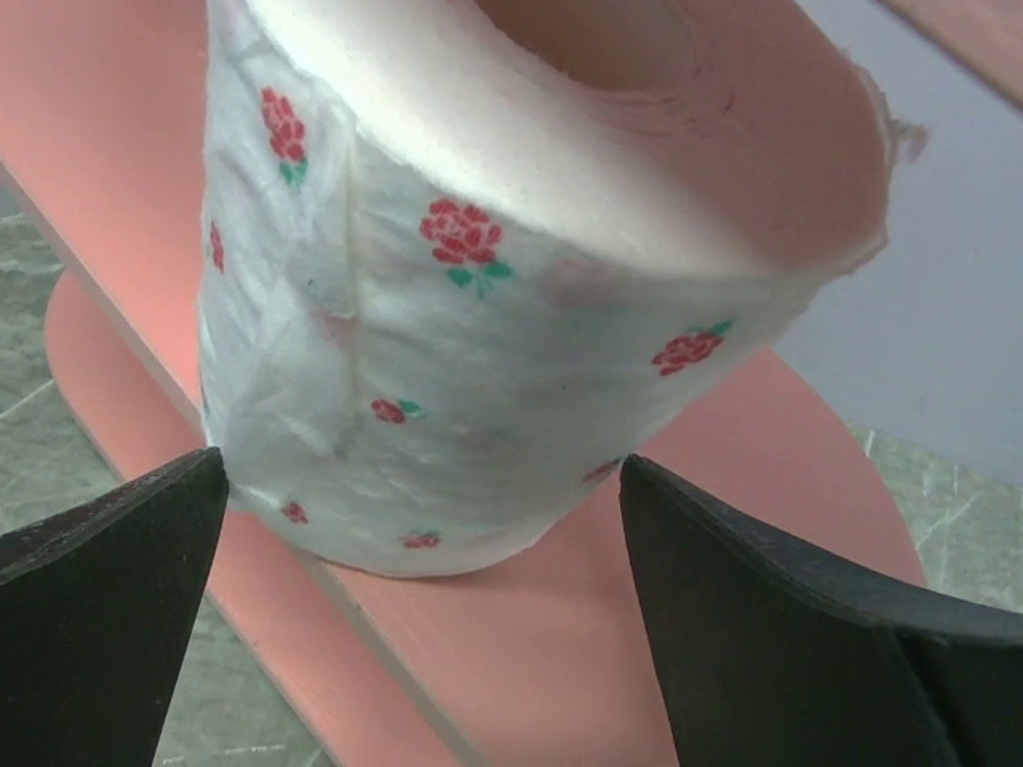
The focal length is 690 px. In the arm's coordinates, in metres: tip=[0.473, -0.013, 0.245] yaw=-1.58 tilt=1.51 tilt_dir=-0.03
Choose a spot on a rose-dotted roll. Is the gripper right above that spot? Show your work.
Rose-dotted roll: pixel (493, 272)
Where the gripper would land: (420, 468)
Offset right in the image ≈ -0.014 m, ignoring height (the point only appears right of the landing spot because of the viewpoint)
Offset up in the image ≈ -0.017 m, ignoring height (the point only appears above the landing spot because of the viewpoint)
Image right, in the arm's axes = (cos(yaw), sin(yaw)) = (cos(-1.58), sin(-1.58)) = (-0.009, -1.000)
Image up, in the arm's axes = (-sin(yaw), cos(yaw)) = (1.000, -0.009)
Move = offset right · image right + offset up · image up = -0.014 · (-0.009, -1.000) + (-0.017) · (1.000, -0.009) = (-0.017, 0.014) m
Target = tip + move = (0.473, -0.013) + (-0.017, 0.014) = (0.456, 0.001) m
Distance to move = √((-0.017)² + 0.014²) = 0.022 m
Lined up (within 0.02 m)? 0.022 ≥ 0.02, so no
